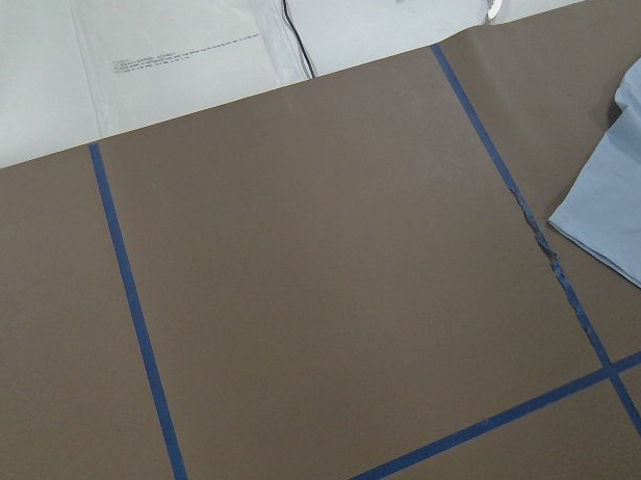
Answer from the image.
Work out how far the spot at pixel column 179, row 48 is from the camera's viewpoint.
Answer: 678 millimeters
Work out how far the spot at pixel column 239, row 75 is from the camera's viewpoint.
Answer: 669 millimeters
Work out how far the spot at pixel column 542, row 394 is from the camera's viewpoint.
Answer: 451 millimeters
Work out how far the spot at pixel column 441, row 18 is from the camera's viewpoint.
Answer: 722 millimeters
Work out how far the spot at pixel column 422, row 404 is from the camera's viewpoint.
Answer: 443 millimeters
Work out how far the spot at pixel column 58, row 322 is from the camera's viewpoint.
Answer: 450 millimeters
